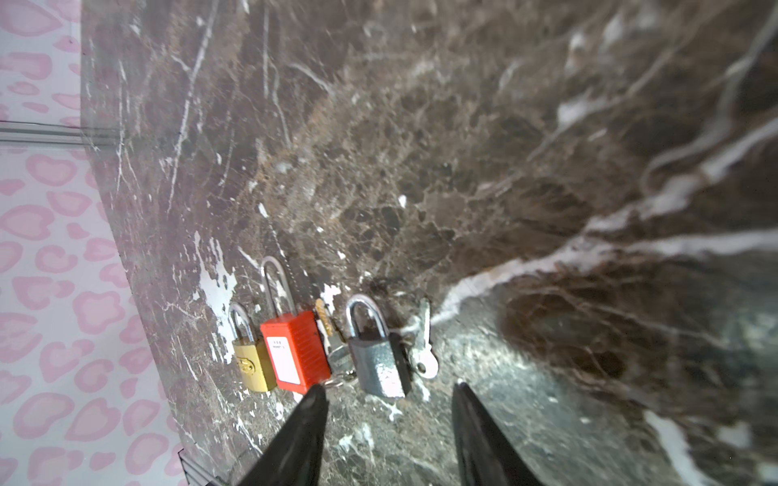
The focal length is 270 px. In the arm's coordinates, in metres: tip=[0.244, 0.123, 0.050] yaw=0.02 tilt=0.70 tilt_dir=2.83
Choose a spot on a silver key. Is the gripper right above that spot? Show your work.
Silver key: pixel (424, 340)
Spot straight below the gripper: (440, 340)
Gap right in the image ≈ -0.008 m
Gap up in the image ≈ -0.003 m
Image right, in the arm's axes = (cos(yaw), sin(yaw)) = (cos(0.02), sin(0.02)) = (1.000, 0.020)
Image up, in the arm's axes = (-sin(yaw), cos(yaw)) = (-0.020, 1.000)
Move = gap right × image right + gap up × image up = -0.008 × (1.000, 0.020) + (-0.003) × (-0.020, 1.000) = (-0.008, -0.003) m
New position = tip + move = (0.244, 0.123) + (-0.008, -0.003) = (0.236, 0.120) m
Length of the move = √((-0.008)² + (-0.003)²) = 0.009 m
Lined up (within 0.02 m)? 0.009 < 0.02, so yes
